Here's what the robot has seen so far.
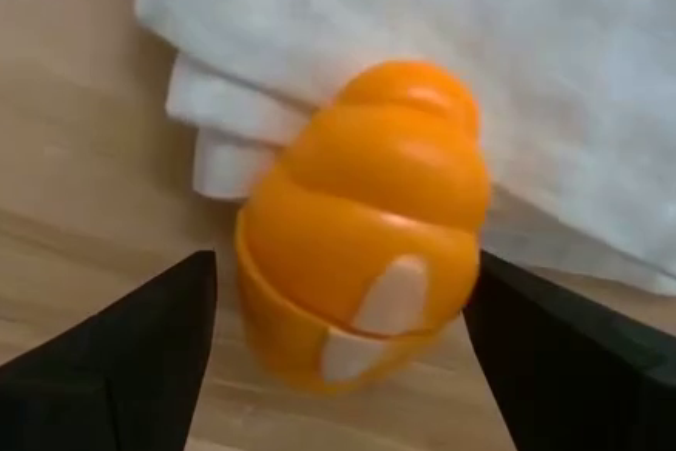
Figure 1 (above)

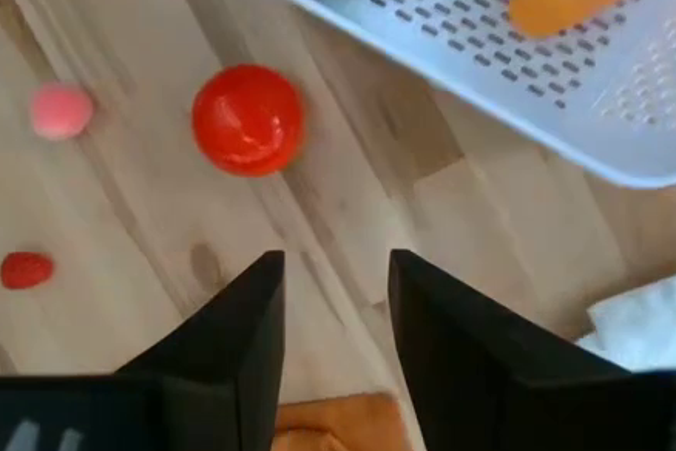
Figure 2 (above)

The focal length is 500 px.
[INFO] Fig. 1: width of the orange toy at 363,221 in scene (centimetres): 4
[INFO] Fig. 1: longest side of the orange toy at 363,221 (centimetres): 6
